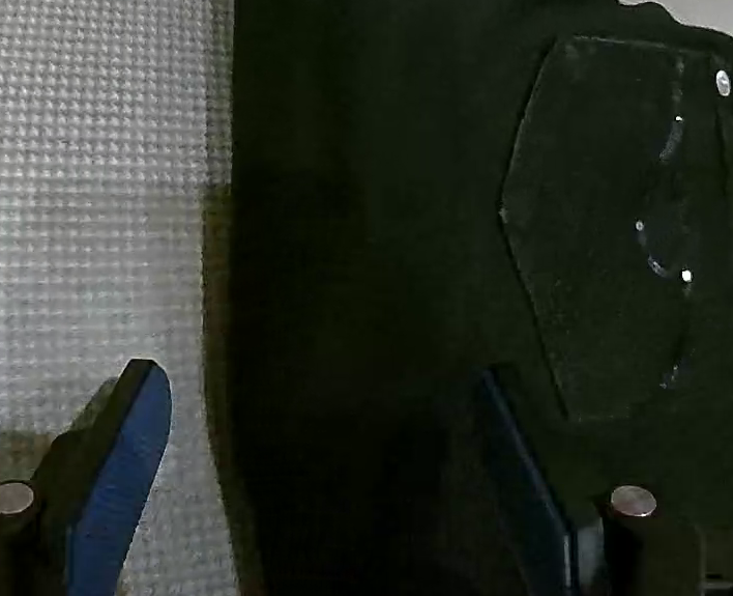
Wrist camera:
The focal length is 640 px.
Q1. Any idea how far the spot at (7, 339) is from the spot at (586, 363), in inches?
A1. 5.5

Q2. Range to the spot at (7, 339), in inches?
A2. 4.8

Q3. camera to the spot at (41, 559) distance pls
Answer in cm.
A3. 6.9

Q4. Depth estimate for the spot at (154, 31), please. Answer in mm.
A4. 152

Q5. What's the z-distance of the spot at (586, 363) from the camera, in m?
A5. 0.161

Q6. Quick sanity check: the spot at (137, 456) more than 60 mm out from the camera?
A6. yes

